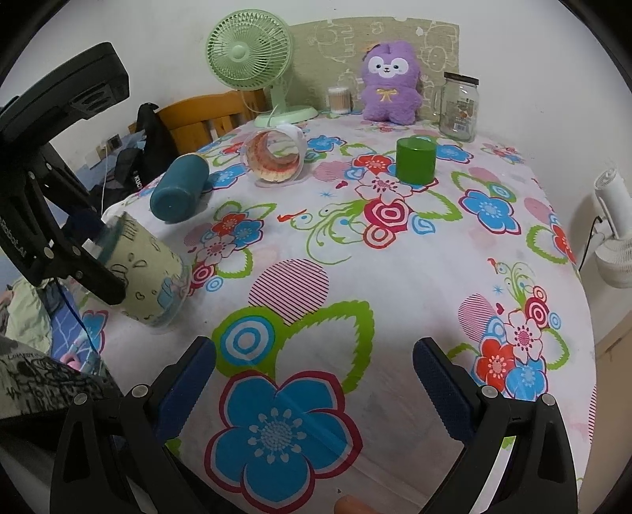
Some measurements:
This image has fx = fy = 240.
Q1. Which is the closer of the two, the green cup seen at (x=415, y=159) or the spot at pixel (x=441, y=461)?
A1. spot at pixel (x=441, y=461)

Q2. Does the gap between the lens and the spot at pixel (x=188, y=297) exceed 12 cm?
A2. yes

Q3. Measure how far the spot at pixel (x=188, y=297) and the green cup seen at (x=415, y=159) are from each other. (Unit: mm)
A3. 273

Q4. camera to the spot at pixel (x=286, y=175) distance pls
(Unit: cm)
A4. 29.5

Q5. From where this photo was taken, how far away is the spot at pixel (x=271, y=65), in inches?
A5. 15.0

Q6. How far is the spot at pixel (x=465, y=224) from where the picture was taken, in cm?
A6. 20.5

